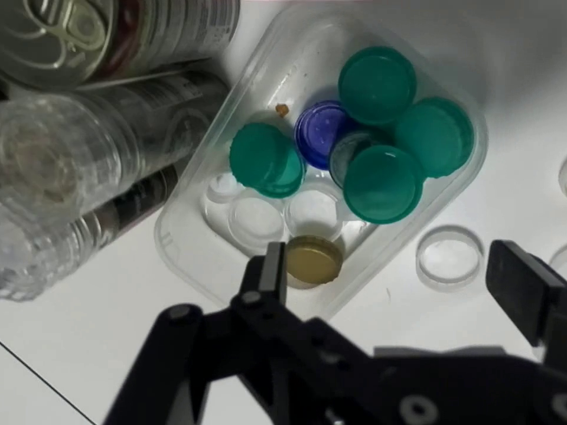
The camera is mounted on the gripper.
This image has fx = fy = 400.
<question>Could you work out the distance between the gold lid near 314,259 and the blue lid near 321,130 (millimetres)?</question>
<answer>The actual distance between the gold lid near 314,259 and the blue lid near 321,130 is close to 81 millimetres.</answer>
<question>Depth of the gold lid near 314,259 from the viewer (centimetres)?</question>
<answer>Relative to the camera, the gold lid near 314,259 sits at a depth of 25.6 centimetres.</answer>
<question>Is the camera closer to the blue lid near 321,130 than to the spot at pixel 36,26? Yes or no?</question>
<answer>No.</answer>
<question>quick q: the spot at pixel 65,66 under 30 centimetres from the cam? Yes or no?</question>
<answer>Yes.</answer>
